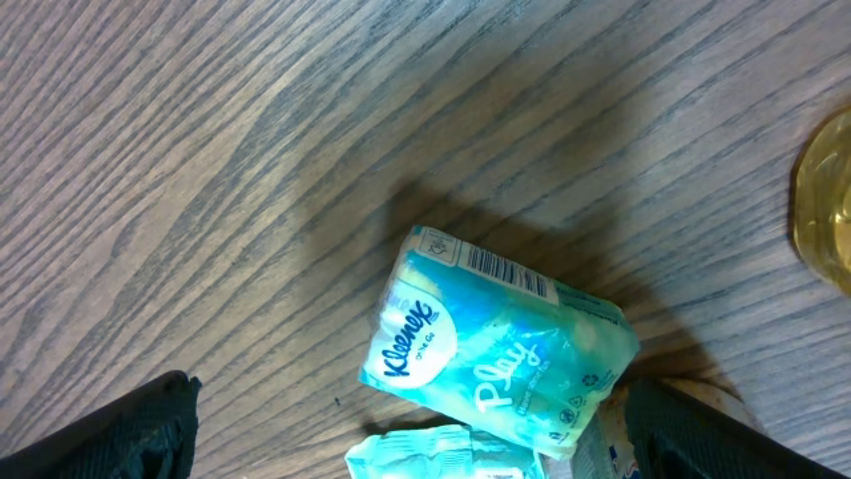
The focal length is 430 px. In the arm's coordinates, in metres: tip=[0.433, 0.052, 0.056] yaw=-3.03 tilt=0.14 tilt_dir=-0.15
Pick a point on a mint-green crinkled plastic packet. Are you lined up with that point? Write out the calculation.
Mint-green crinkled plastic packet: at (500, 347)
Going straight down, the gripper lands at: (437, 312)
Offset right in the image ~ 0.019 m
Offset up in the image ~ -0.010 m
Image right, in the arm's axes = (cos(yaw), sin(yaw)) = (cos(-3.03), sin(-3.03)) = (-0.994, -0.111)
Image up, in the arm's axes = (-sin(yaw), cos(yaw)) = (0.111, -0.994)
Move = offset right * image right + offset up * image up = 0.019 * (-0.994, -0.111) + (-0.010) * (0.111, -0.994) = (-0.020, 0.008) m
New position = tip + move = (0.433, 0.052) + (-0.020, 0.008) = (0.413, 0.060) m
Distance to move = sqrt((-0.020)**2 + 0.008**2) = 0.022 m
Lined up (within 0.02 m)? 0.022 >= 0.02, so no
